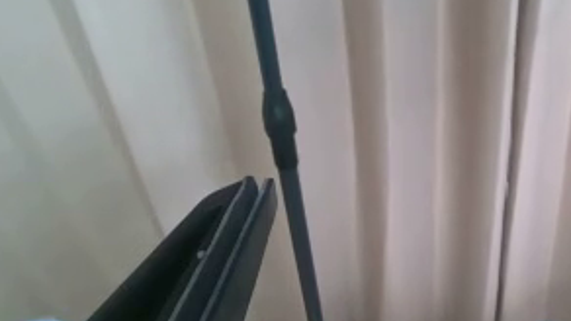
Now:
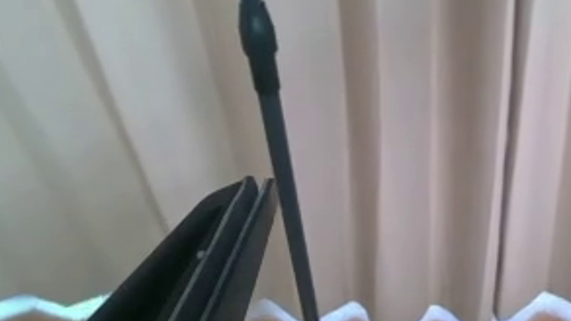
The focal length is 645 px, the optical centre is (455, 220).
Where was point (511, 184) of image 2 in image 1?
[510, 228]
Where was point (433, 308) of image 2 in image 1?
out of view
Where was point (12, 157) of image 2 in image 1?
[42, 199]
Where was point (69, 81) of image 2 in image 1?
[98, 133]
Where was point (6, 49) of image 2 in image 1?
[41, 105]
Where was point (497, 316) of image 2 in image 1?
out of view
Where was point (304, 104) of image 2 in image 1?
[316, 154]
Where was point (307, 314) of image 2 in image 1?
out of view
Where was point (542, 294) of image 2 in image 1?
out of view
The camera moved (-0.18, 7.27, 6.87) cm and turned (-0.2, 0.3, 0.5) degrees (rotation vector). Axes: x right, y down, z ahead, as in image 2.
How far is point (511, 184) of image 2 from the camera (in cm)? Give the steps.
In image 1: (510, 228)
Lens distortion: small
With the camera's turn undone = (510, 228) rotated by (0.2, -0.3, -0.5) degrees = (507, 225)
Shift in y = 225 − 184 = 41 px
Pixels from centre = 225 − 220 = 5 px
Depth = (focal length × move down − pixels from centre × move ahead) / shift = (645 × 7.27 − 5 × 6.87) / 41 = (4689.15 − 34.35) / 41 = 4654.8 / 41 = 113.5 cm
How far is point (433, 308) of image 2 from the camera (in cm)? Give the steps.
In image 1: out of view, so can't triangulate
Depth by eye ≈ 143.2 cm
